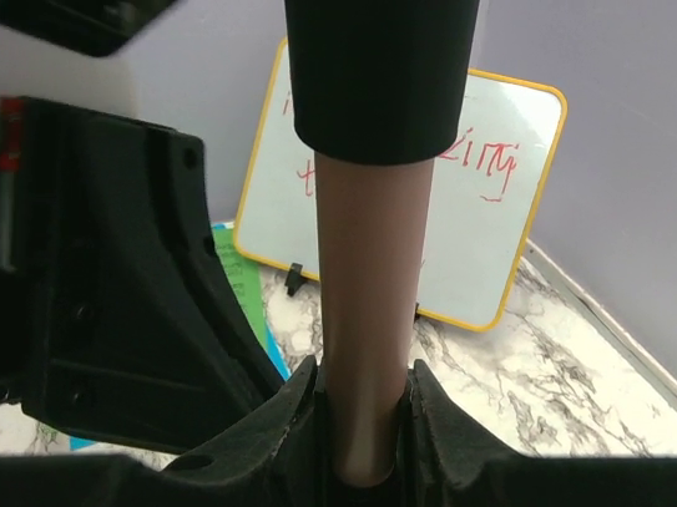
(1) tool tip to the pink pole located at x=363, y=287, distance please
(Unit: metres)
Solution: 0.064 m
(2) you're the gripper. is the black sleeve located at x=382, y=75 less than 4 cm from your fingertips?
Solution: nope
